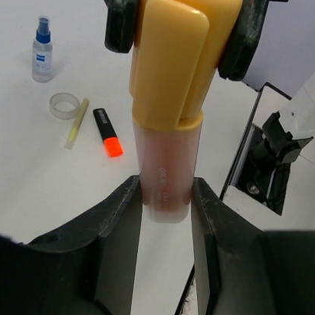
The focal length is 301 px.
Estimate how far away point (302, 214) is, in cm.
64.5
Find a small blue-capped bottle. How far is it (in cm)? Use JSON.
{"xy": [42, 50], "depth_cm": 51.1}
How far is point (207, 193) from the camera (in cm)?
11.7
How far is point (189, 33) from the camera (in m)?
0.07
